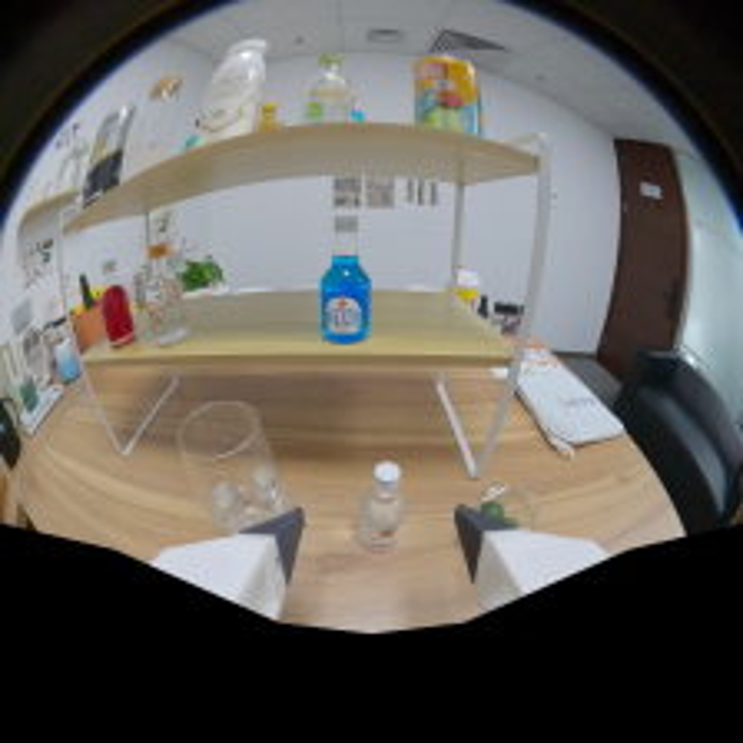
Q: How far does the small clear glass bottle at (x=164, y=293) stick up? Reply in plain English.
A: The small clear glass bottle at (x=164, y=293) rises 9.6in from the table.
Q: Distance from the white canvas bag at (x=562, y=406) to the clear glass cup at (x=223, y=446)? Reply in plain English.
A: A straight line from the clear glass cup at (x=223, y=446) to the white canvas bag at (x=562, y=406) would be 18.4in long.
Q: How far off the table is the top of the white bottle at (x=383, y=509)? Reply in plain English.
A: The top of the white bottle at (x=383, y=509) is 3.9in above the table.
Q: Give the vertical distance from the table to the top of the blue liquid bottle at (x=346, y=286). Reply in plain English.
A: Measured up from the table, the highest point of the blue liquid bottle at (x=346, y=286) is at 9.8in.
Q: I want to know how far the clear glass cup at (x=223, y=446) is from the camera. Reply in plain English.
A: From the viewpoint of this photo, the clear glass cup at (x=223, y=446) is 8.3in away.
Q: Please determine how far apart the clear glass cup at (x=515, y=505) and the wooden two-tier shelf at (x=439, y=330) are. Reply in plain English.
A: Going straight from the clear glass cup at (x=515, y=505) to the wooden two-tier shelf at (x=439, y=330) covers 7.1in.
